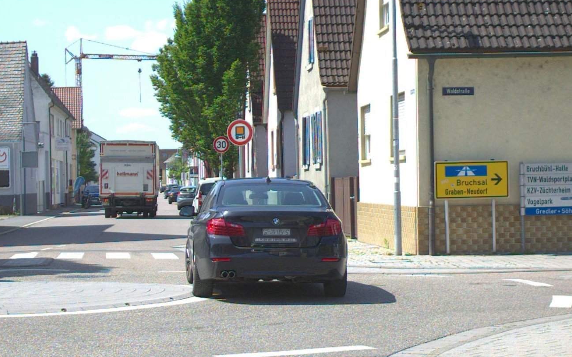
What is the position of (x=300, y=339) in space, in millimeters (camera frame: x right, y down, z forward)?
(133, 1495, 14138)

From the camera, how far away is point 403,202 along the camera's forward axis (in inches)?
1248

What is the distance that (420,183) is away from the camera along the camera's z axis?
29.6 m

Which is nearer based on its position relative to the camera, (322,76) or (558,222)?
(558,222)

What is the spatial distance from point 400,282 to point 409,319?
5.57 meters

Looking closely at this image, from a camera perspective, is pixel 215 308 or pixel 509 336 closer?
pixel 509 336

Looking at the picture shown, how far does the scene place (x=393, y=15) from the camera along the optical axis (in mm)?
33009

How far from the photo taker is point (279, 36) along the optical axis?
196 feet

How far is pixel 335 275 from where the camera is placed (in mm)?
17416

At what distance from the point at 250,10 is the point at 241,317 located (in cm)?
3904

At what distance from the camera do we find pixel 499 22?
28698mm

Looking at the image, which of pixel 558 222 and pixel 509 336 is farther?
pixel 558 222

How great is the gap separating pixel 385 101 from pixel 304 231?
55.1 feet

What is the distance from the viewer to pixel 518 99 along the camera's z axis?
93.6ft

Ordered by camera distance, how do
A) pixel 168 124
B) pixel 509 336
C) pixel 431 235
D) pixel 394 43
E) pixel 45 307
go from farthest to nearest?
pixel 168 124 → pixel 394 43 → pixel 431 235 → pixel 45 307 → pixel 509 336

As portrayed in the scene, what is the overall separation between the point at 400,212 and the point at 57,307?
1584 cm

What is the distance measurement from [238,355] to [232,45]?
138 ft

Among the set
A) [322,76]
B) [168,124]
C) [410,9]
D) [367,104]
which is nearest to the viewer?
[410,9]

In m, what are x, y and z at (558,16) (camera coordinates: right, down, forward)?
(5.15, -3.06, 28.79)

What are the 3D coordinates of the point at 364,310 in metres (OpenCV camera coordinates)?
(0.87, 1.47, 16.88)

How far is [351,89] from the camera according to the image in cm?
4195

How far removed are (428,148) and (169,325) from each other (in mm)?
14015

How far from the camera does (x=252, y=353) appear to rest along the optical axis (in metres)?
13.0
